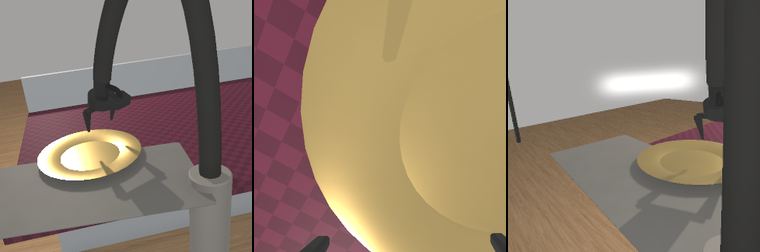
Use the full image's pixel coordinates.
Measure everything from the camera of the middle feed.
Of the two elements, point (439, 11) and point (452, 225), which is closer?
point (439, 11)

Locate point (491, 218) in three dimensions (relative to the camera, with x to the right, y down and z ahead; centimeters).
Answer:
(8.1, 6.8, 15.6)

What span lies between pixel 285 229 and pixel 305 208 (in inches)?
1.26

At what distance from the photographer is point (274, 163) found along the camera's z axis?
17.7 cm

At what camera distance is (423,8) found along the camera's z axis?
0.356ft

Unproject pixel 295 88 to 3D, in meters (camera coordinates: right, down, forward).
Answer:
(-0.051, -0.023, 0.151)

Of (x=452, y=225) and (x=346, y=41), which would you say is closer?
(x=346, y=41)

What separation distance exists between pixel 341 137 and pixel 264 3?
84 mm

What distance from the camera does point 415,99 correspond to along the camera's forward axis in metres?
0.133

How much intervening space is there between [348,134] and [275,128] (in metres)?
0.056

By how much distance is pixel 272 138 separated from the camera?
16.9 cm

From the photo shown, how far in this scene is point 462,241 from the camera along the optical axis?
6.48 inches

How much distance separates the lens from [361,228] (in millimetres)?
167

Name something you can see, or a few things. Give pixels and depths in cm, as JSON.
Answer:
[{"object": "plate", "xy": [477, 122], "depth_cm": 13.1}]

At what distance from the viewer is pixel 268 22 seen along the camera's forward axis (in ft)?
0.454

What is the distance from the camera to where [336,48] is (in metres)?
0.122

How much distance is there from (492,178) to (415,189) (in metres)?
0.053
